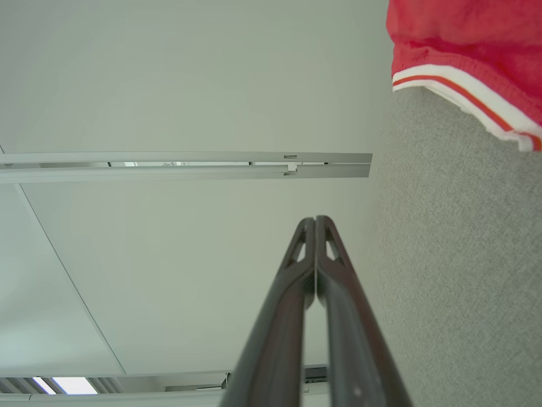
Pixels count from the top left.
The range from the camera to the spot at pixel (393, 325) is 12.1 inches.
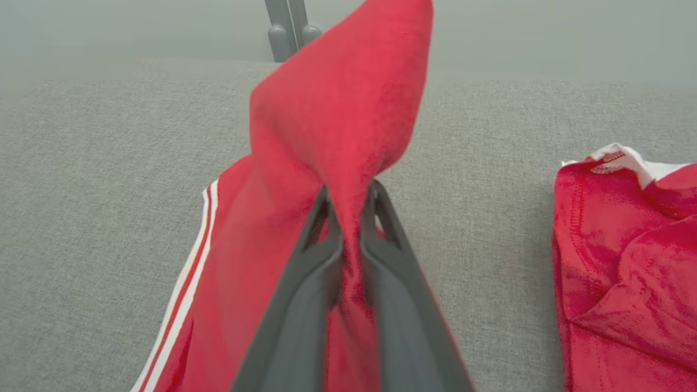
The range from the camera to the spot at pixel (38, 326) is 10.2 inches.
